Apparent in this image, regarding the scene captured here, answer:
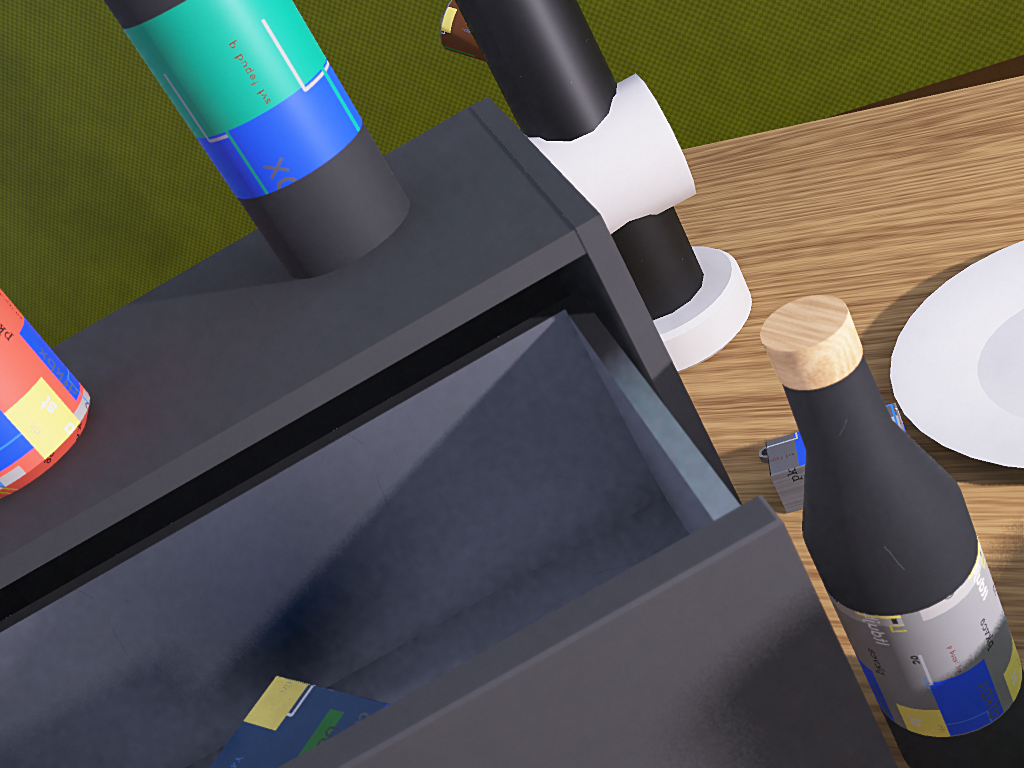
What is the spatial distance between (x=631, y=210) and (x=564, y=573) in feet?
1.164

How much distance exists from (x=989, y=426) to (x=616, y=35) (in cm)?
254.6

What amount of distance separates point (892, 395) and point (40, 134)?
11.522 feet

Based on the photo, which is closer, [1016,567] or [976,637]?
[976,637]

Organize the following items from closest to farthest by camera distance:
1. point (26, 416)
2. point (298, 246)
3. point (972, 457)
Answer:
point (26, 416) → point (298, 246) → point (972, 457)

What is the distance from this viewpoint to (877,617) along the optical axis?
421 mm

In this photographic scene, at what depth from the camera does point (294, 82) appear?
1.394 feet

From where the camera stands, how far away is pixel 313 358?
0.402 meters

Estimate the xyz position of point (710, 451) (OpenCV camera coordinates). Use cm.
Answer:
(7.7, 2.6, 44.1)

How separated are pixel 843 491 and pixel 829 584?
4.8 cm

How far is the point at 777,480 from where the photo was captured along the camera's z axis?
0.635 m

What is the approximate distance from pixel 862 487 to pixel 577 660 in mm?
179

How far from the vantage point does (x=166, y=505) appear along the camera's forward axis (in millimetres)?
598

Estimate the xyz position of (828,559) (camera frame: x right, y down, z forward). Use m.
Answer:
(0.116, 0.065, 0.417)

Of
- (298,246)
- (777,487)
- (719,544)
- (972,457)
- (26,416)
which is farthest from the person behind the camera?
(777,487)

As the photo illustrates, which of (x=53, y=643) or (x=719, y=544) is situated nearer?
(x=719, y=544)

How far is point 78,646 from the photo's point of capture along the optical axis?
438mm

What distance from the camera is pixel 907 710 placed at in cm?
45.3

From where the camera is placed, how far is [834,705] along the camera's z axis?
0.929 feet

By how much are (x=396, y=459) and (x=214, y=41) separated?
0.546ft

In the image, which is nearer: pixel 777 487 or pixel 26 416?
pixel 26 416

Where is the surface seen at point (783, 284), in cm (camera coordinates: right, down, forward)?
(20.0, -7.3, 83.4)

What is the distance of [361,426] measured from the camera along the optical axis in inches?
16.70
